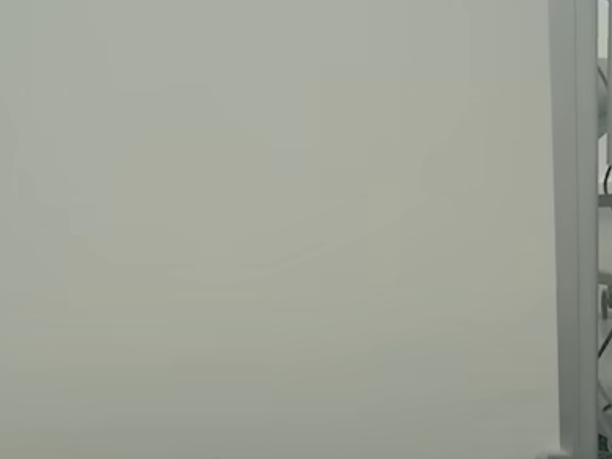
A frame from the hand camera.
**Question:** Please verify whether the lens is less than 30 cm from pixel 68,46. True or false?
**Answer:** false

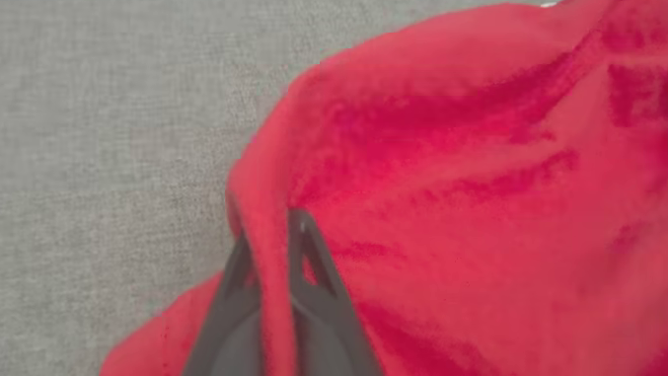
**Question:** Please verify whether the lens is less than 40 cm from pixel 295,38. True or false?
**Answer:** true

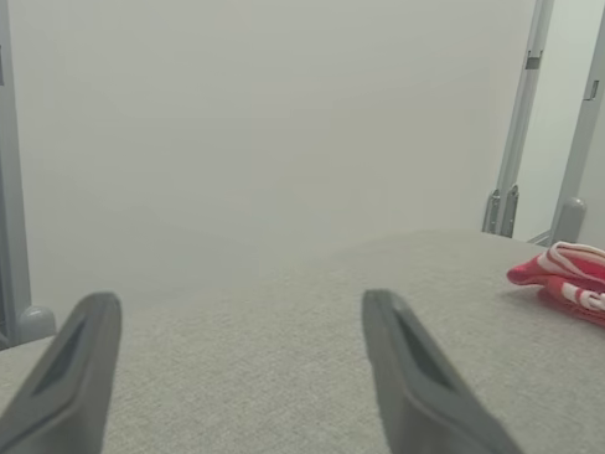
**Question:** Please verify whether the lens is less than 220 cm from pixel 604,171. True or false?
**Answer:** true

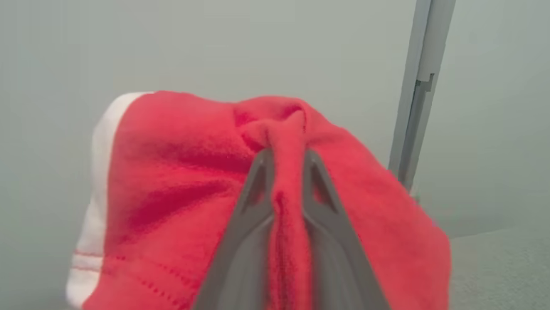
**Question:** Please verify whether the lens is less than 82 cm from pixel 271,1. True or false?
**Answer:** true

